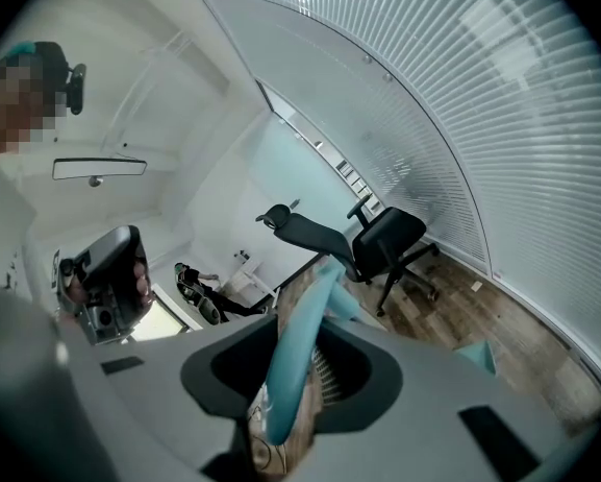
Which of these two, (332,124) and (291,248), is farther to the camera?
(291,248)

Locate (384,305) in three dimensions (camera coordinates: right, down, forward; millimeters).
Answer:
(654, 498, 1090)

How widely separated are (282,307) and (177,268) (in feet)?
6.106

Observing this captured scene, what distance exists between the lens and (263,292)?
10.095ft

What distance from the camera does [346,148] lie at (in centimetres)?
127.5

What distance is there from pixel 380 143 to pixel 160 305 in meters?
3.785

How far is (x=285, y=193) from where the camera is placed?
2559 mm

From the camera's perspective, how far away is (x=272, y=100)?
184.8 cm

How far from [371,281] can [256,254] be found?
211.8cm

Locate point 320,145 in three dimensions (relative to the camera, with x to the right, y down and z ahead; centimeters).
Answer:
(33.3, -158.9, 237.3)

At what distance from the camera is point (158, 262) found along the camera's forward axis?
2.145 meters

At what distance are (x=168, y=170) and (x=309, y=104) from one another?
2864mm

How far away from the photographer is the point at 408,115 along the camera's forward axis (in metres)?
0.449

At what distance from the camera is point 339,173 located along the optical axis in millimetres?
2422

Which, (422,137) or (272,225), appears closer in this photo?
(422,137)

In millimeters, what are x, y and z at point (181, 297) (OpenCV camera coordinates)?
(-2142, 1035, 2354)

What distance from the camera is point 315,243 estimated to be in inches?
36.94

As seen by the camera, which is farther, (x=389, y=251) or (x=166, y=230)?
(x=166, y=230)

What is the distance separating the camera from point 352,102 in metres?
0.669

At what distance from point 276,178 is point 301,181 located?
42.2 centimetres

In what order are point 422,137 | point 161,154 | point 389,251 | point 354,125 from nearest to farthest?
point 422,137 → point 389,251 → point 354,125 → point 161,154

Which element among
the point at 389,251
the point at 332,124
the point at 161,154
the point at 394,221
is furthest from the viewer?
the point at 161,154

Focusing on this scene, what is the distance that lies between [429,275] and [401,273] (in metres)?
0.276
